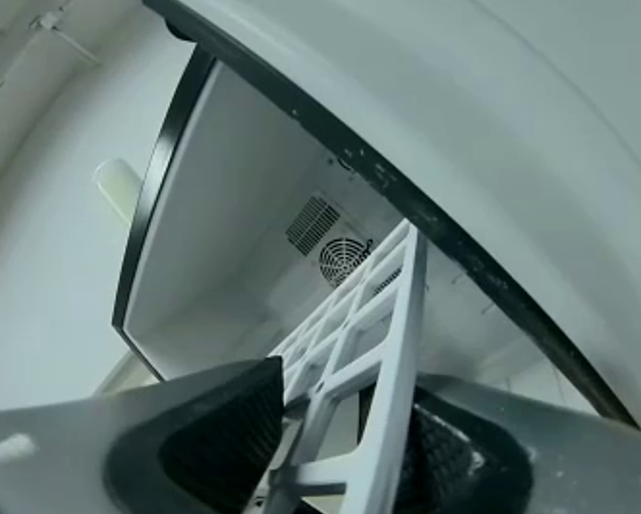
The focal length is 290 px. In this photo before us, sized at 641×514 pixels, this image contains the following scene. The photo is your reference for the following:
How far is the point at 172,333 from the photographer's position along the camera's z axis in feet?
1.184

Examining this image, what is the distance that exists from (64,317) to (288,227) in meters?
1.814

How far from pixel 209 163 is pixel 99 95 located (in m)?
1.893

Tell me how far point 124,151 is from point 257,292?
1.439 m

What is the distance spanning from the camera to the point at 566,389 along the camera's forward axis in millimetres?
233

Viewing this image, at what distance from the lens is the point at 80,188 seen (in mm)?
1362

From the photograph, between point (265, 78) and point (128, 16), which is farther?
point (128, 16)

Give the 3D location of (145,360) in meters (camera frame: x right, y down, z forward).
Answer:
(-0.217, 0.133, 0.330)

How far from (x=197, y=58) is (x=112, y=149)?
1.687m

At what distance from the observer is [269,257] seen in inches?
17.27

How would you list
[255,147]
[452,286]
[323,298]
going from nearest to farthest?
1. [255,147]
2. [452,286]
3. [323,298]

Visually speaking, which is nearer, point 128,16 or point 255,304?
point 255,304

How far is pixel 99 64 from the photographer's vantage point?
1.323m

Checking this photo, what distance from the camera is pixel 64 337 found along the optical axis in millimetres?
1407

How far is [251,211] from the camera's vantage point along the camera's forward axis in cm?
33.5

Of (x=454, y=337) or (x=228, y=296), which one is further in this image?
(x=228, y=296)

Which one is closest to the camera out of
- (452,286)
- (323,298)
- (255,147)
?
(255,147)

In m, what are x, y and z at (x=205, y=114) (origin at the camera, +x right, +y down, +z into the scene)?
(-0.070, -0.085, 0.157)

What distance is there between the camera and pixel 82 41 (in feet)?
3.817

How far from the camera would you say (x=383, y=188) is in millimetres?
79

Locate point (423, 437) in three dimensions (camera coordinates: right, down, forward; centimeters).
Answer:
(3.0, 5.4, 7.8)

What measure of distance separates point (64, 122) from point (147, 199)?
2.003 metres

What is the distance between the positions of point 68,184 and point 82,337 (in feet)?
2.916
